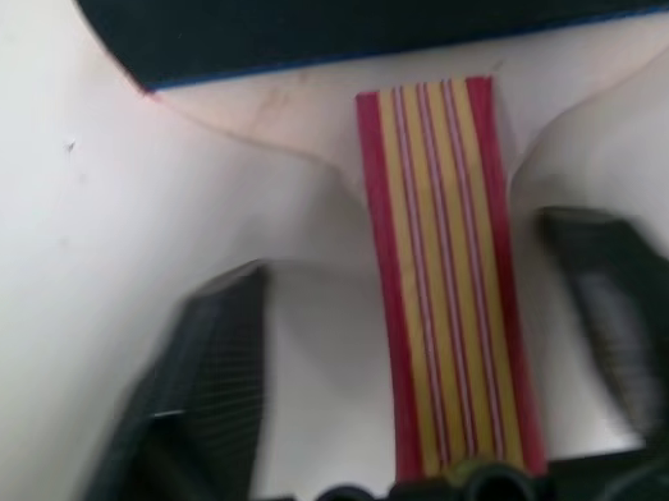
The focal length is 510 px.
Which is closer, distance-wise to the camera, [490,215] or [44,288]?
[490,215]

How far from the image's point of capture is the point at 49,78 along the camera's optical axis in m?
0.113

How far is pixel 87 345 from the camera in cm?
11.4

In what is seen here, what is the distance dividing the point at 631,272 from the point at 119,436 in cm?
7.2

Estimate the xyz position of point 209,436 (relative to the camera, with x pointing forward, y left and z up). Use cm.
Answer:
(6.8, 1.7, -2.5)

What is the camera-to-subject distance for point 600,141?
0.325 feet

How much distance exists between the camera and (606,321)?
0.075 meters

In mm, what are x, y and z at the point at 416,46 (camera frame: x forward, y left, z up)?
(93, -15, 39)

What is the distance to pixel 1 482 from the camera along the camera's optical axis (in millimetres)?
116

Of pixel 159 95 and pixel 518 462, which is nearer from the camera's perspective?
pixel 518 462

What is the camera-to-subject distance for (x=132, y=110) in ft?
0.362

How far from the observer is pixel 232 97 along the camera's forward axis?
4.05 inches

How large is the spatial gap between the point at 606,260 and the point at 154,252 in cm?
8.9

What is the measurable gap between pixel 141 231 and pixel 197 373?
0.055 meters

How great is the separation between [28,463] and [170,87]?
0.292 feet

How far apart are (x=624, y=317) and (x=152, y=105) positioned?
0.098m

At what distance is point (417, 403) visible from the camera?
8.3 centimetres

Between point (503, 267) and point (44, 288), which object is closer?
point (503, 267)

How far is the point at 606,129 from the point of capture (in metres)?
0.099

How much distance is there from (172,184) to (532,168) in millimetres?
76

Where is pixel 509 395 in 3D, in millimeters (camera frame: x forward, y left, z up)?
(83, -29, -24)
